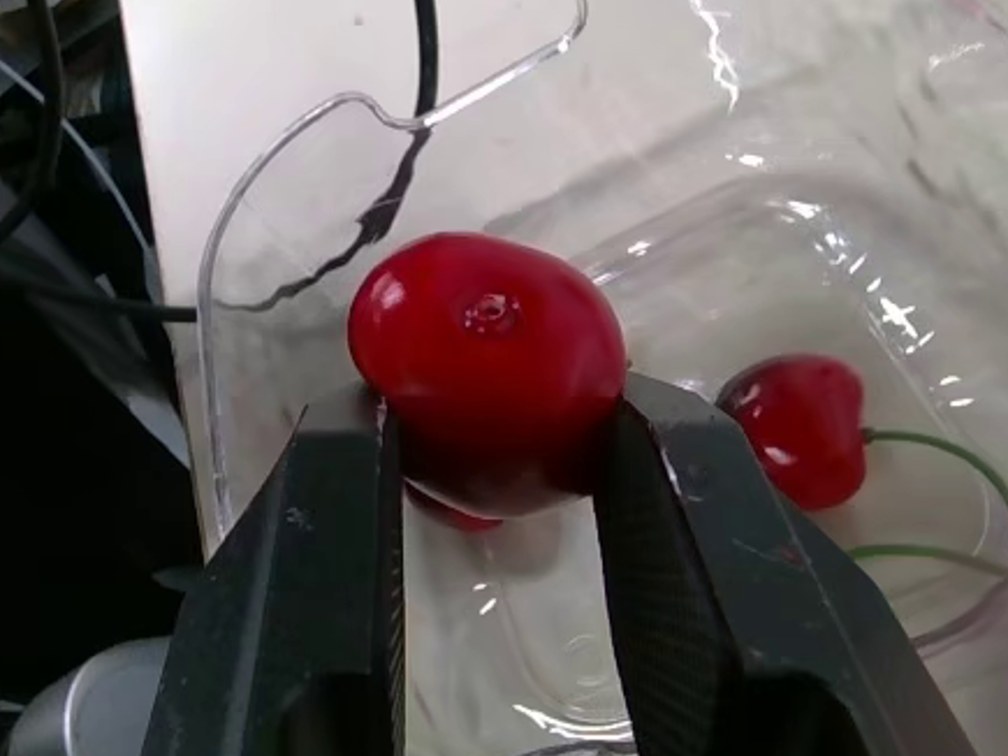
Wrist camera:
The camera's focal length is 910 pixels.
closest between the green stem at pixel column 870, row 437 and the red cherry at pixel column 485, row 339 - the red cherry
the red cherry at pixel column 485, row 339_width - 2.7 centimeters
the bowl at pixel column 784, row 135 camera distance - 23.4 centimeters
